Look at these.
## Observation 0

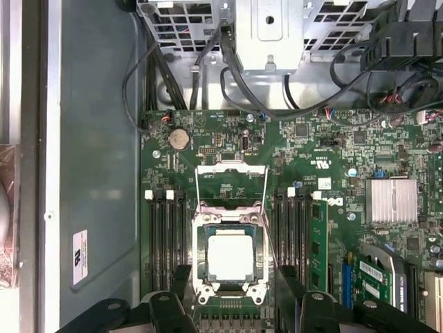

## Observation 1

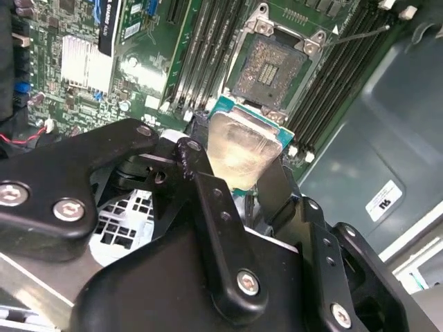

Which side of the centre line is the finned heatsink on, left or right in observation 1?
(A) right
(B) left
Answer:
(B) left
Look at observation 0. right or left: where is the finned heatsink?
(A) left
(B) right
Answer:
(B) right
